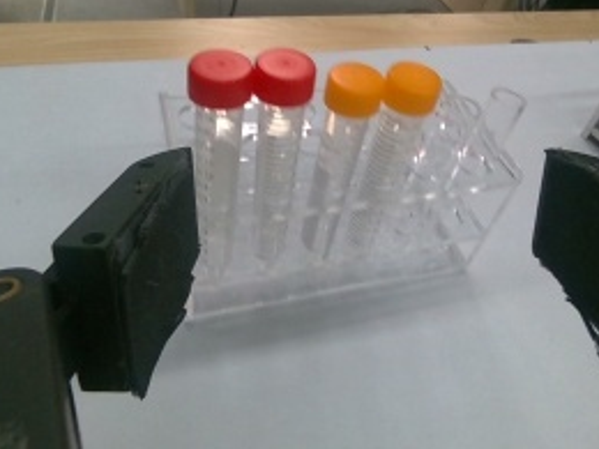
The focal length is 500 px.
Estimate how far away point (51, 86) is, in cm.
33.9
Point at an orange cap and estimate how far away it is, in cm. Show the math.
Position in the image: (353, 84)
Edge pixels: (325, 89), (381, 89)
Size in the image = 381 - 325 = 56 px
Actual size ~ 1.9 cm
Distance from the camera = focal length * actual size / size in the image = 500 * 1.9 / 56 = 17.0 cm
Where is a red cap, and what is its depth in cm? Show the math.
Position in the image: (220, 67)
Edge pixels: (187, 78), (249, 78)
Size in the image = 249 - 187 = 62 px
Actual size ~ 1.9 cm
Distance from the camera = focal length * actual size / size in the image = 500 * 1.9 / 62 = 15.3 cm
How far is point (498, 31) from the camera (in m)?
0.550
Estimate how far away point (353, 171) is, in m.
0.203
